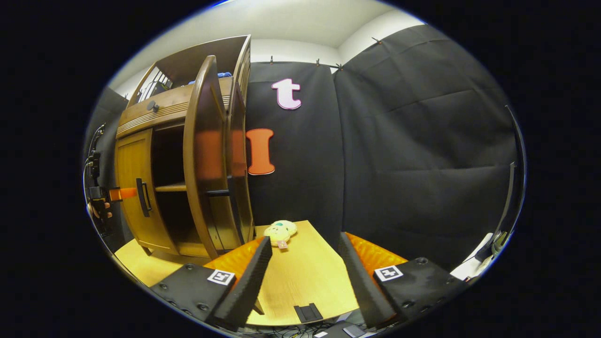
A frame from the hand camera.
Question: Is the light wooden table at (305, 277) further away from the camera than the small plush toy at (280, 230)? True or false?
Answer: False.

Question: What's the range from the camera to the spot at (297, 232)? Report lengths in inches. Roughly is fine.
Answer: 31 in.

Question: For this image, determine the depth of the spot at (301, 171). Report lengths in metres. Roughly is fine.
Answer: 0.96 m.

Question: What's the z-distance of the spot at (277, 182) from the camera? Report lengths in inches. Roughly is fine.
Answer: 37 in.

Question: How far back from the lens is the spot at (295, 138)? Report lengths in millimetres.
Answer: 949 mm.

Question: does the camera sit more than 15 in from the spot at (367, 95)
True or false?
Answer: True.

